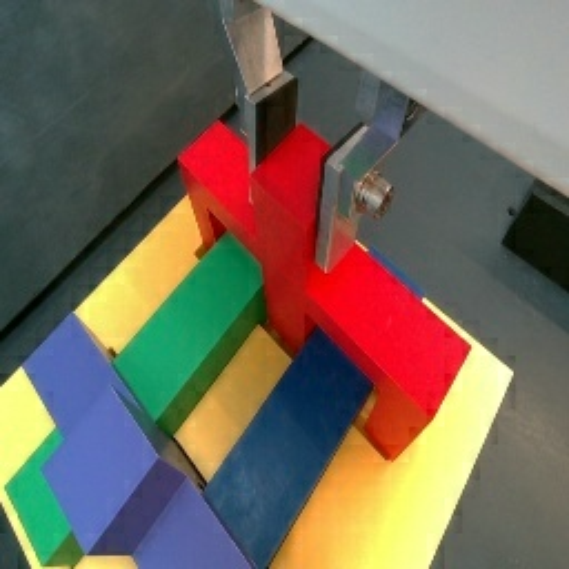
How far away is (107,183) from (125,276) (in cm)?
11.2

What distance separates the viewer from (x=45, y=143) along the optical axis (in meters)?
0.29

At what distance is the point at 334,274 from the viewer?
15.5 cm

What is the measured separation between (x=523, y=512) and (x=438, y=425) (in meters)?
0.09

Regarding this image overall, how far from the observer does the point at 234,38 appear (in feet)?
0.38

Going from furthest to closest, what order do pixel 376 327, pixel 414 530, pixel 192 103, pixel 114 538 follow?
1. pixel 192 103
2. pixel 414 530
3. pixel 376 327
4. pixel 114 538

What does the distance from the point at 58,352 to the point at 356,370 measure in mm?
149

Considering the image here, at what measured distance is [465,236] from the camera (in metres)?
0.30

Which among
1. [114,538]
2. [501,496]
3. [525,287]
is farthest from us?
[525,287]

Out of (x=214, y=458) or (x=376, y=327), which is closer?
(x=376, y=327)

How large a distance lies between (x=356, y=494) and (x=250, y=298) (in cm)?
9.6

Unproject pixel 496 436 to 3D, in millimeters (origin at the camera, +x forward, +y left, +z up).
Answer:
(239, -152, -78)

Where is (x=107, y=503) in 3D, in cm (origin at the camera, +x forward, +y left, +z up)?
(11.5, 5.7, -5.4)

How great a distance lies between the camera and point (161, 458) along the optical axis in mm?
124

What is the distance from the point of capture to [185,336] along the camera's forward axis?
189mm

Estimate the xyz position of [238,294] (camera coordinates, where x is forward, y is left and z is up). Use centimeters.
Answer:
(19.8, 2.2, -0.3)

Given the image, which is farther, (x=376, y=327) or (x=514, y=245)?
(x=514, y=245)

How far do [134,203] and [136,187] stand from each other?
14mm

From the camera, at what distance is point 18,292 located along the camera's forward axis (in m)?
0.28

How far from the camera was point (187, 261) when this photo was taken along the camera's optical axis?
0.24 meters

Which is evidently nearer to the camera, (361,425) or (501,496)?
(361,425)

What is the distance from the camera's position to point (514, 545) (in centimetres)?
21.3

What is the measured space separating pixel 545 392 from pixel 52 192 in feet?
1.33
